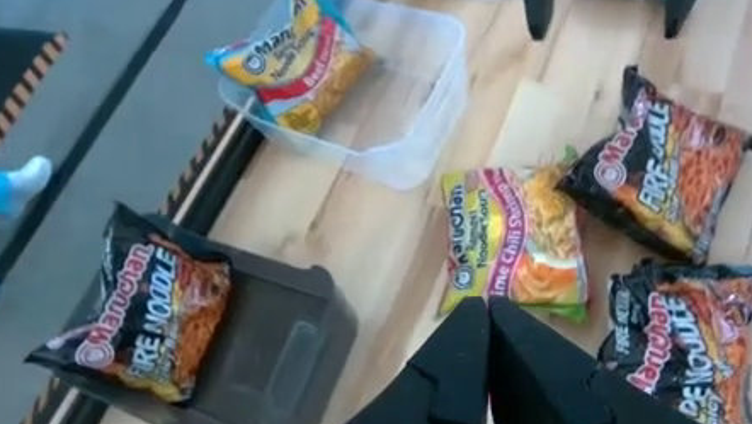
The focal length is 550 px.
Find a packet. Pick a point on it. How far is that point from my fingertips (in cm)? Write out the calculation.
Where the fingertips would meet: at (482, 322), depth ≈ 11.0 cm
Packet: at (652, 177), depth ≈ 40.1 cm
Ahead = object depth - fingertip depth = 40.1 - 11.0 = 29.1 cm
Right of the fingertips ≈ 15.1 cm
Down from the fingertips ≈ -5.4 cm
Total distance = √(ahead² + right² + down²) = √(29.1² + 15.1² + (-5.4)²) = 33.2 cm
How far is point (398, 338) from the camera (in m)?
0.440
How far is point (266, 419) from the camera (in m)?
0.426
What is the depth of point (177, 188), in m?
0.534
